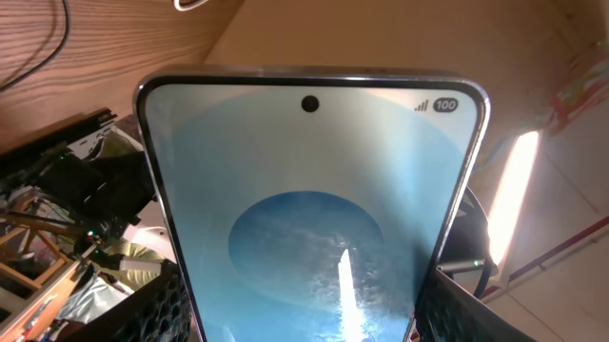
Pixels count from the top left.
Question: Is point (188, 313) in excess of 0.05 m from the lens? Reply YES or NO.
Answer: YES

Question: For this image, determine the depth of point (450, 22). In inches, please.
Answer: 29.7 in

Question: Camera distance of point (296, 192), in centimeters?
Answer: 6.9 cm

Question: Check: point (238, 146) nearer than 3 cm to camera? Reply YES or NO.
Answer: NO

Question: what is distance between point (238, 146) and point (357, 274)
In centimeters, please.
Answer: 4.6 cm

